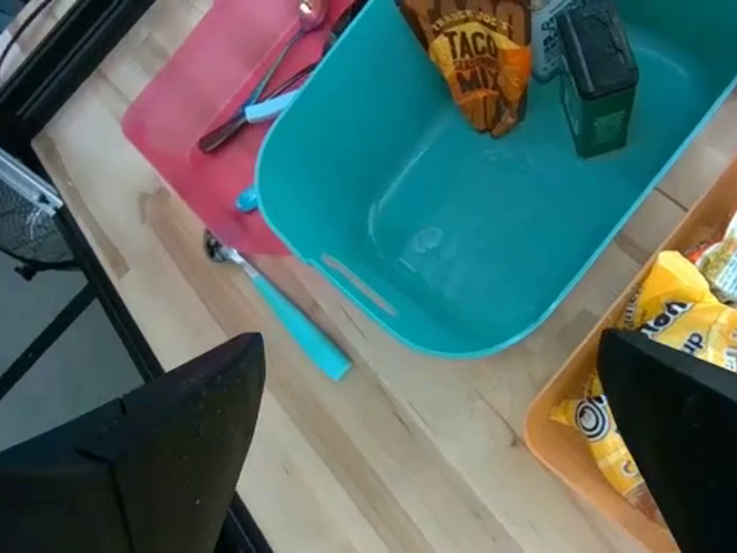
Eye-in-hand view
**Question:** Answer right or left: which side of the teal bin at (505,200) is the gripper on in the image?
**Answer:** Left

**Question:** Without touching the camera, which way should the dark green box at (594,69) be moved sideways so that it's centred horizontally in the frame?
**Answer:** Left

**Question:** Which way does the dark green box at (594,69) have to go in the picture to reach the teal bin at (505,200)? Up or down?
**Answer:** Down

